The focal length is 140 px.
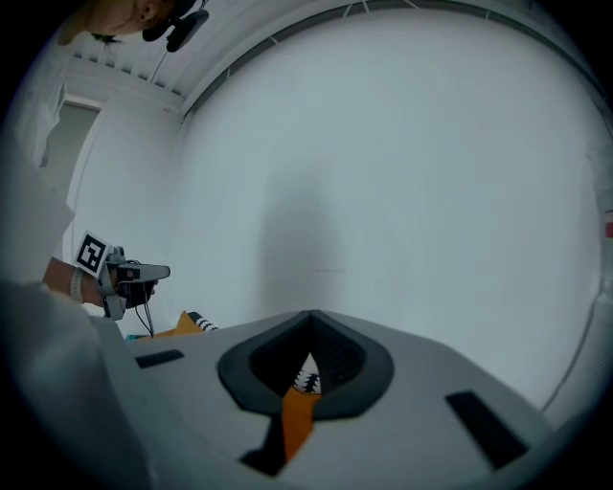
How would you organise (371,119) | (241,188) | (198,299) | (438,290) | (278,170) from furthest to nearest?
(198,299)
(241,188)
(278,170)
(371,119)
(438,290)

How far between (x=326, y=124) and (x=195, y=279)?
38.78 inches

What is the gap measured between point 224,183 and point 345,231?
58.4cm

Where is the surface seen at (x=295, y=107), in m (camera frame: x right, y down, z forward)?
(-0.050, -0.489, 0.414)

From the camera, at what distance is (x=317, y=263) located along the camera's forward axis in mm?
384

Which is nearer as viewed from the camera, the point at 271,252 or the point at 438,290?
the point at 438,290

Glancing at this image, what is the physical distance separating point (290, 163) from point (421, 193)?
0.373 m

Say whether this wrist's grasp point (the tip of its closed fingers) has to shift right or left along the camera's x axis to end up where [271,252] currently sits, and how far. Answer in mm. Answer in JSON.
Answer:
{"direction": "left", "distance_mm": 114}

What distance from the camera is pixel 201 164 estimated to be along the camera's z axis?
0.716 meters

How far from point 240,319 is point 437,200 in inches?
30.01

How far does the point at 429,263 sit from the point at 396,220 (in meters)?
0.121

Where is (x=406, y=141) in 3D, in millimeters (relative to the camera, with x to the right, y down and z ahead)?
(235, -244, 268)

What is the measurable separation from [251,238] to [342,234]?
32.4cm

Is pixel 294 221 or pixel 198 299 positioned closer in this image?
pixel 294 221

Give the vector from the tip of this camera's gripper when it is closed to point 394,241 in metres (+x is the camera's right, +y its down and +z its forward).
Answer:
(0.196, -0.053, 0.189)

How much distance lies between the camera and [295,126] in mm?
413

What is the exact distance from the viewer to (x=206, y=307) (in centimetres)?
66.1

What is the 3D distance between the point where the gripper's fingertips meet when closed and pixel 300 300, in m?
0.325

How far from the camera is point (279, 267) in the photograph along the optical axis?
0.442 meters

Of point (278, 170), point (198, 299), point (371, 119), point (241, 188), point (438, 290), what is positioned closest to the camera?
point (438, 290)

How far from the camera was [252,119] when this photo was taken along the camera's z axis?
0.518 metres

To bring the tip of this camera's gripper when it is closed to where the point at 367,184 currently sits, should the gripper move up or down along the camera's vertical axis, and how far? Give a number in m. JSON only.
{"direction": "up", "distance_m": 0.192}

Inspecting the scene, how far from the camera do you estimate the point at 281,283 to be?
1.440 ft

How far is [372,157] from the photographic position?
31.1 cm

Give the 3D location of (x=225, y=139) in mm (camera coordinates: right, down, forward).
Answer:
(-441, -543, 607)

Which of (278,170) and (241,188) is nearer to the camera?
(278,170)

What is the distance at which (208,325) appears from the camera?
0.620 meters
